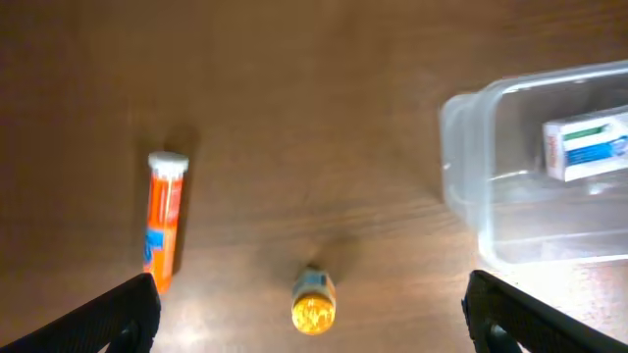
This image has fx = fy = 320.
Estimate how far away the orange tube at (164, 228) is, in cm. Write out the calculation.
True span ≈ 14.5 cm
Edge pixels: (161, 293), (169, 152)
Apparent span = sqrt((169 - 161)^2 + (293 - 152)^2) = 141 px
Distance from the camera = focal length * true span / apparent span = 320 * 14.5 / 141 = 32.9 cm
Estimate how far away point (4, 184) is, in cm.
32.7
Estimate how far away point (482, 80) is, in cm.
29.1
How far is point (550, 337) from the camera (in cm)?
6.2
